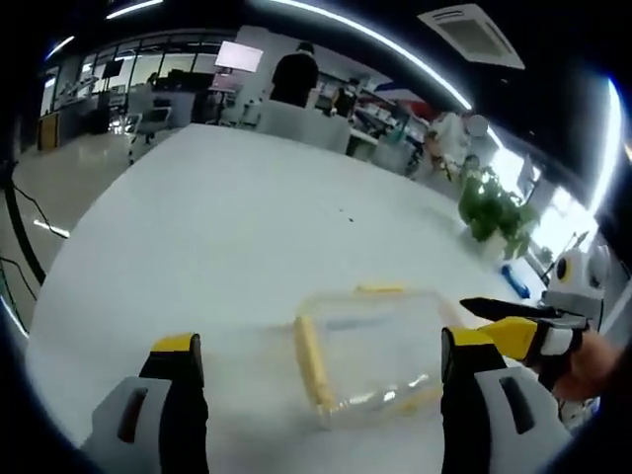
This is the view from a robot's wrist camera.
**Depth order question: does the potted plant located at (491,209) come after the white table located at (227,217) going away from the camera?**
Yes.

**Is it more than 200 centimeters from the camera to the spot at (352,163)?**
No.

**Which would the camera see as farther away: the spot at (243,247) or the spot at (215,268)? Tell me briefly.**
The spot at (243,247), it's more distant.

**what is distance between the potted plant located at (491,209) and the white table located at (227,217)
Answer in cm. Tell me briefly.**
Best guess: 75.2 centimeters.

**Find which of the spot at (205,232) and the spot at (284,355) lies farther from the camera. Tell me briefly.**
The spot at (205,232) is more distant.

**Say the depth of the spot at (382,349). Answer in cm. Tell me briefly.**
Around 21.1 centimeters.

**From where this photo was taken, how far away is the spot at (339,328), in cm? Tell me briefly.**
Estimated at 21.8 centimeters.

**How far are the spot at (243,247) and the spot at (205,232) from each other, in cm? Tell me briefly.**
My estimate is 5.9 centimeters.

